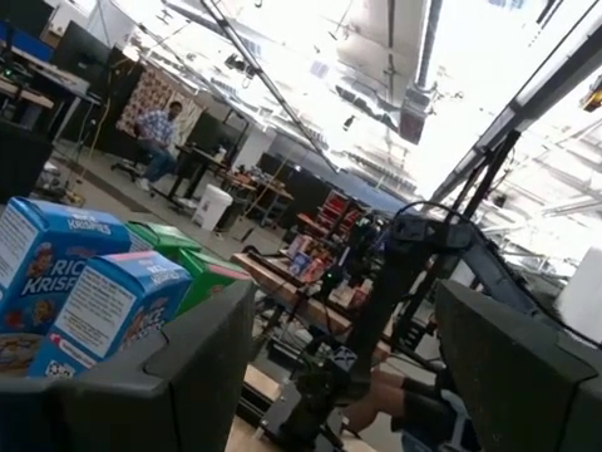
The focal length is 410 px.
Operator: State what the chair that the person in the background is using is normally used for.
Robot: It is normally used for sitting on.
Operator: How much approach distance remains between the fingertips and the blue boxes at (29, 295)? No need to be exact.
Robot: 0.13 m.
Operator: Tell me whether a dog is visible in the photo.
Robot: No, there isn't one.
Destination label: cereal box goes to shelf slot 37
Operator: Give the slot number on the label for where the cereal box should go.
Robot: Slot 37
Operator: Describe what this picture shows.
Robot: A tilted view from between two dark gripper fingers shows blue Rice Krispies boxes and green boxes on the left, a black robot arm on the right, and a cluttered workshop with a seated person in the background.
